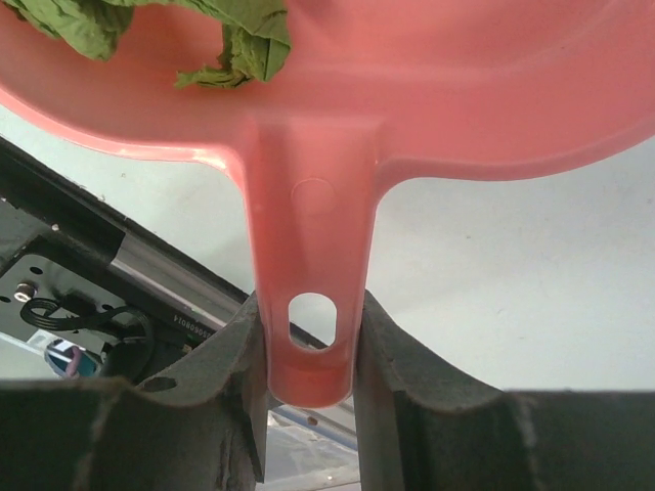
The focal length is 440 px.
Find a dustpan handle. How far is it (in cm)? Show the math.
Position in the image: (307, 179)
Endpoints: (255, 262), (367, 264)
Size in pixels = √((367 − 255)² + (264 − 262)²) = 112 px
Physical size ≈ 2.6 cm
Depth = focal length × physical size / size in pixels = 440 × 2.6 / 112 = 10.2 cm
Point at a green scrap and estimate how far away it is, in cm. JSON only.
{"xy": [87, 23], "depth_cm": 8.1}
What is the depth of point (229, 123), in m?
0.089
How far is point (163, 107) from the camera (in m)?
0.091
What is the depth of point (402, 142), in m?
0.091
